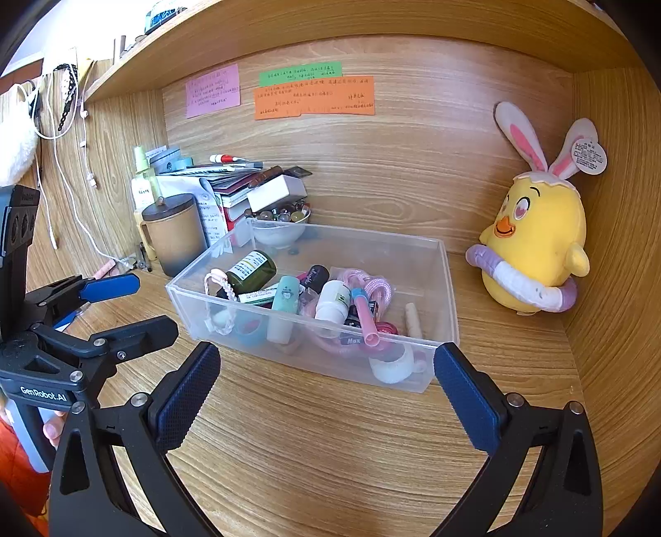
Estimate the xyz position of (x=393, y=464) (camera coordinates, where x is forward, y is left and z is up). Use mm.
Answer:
(149, -51, -144)

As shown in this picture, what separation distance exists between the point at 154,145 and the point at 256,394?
1.829 feet

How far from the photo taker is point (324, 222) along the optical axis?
44.8 centimetres

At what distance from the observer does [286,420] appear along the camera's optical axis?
0.611 feet

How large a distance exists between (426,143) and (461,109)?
0.079 metres

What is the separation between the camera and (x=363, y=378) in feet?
0.681

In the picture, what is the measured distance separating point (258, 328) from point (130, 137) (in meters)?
0.508

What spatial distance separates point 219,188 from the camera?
351 mm

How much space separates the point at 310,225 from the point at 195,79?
1.367 feet

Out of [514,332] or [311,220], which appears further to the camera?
[311,220]

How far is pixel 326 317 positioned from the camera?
0.212 m

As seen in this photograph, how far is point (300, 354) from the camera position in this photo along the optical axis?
0.210 m

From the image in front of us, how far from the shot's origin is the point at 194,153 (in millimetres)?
458

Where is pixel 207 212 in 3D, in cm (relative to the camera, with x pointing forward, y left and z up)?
(38.2, 19.5, 10.1)

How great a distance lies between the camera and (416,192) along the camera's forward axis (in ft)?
1.200

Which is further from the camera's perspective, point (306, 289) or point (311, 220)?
point (311, 220)

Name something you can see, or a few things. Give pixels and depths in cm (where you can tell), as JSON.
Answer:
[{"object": "mint tube", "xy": [284, 300], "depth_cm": 25.2}, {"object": "lidded brown mug", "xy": [174, 234], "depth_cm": 32.1}, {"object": "pink braided band", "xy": [217, 285]}, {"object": "white bottle", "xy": [333, 302], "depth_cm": 22.1}, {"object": "yellow bunny-eared plush", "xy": [535, 256], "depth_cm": 20.1}, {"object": "clear plastic bin", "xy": [448, 285]}]

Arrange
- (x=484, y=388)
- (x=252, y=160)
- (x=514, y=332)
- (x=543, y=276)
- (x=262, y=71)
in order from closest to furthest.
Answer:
(x=484, y=388)
(x=543, y=276)
(x=514, y=332)
(x=262, y=71)
(x=252, y=160)
